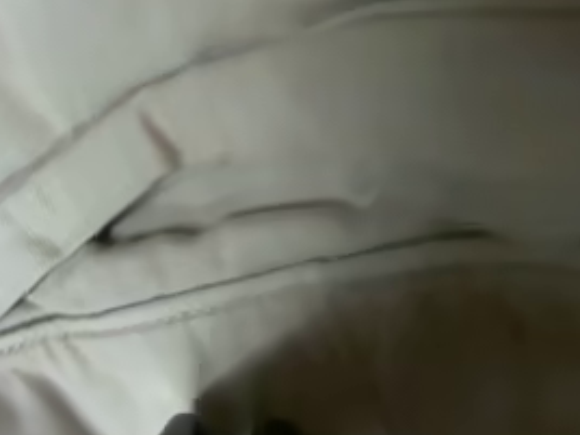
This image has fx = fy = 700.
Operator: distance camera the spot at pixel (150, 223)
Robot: I'd estimate 4.1 in.
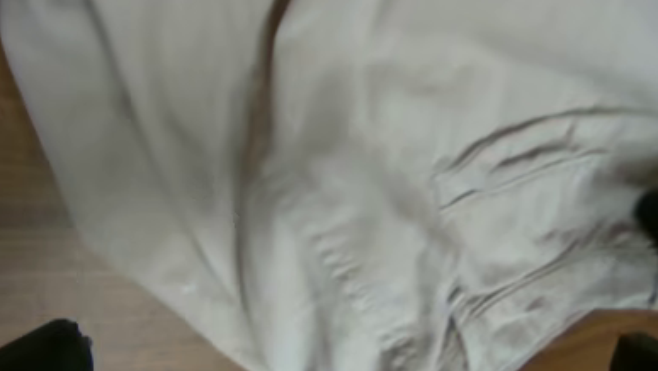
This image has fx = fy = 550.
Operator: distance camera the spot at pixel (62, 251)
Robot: I'd estimate 8.3 in.
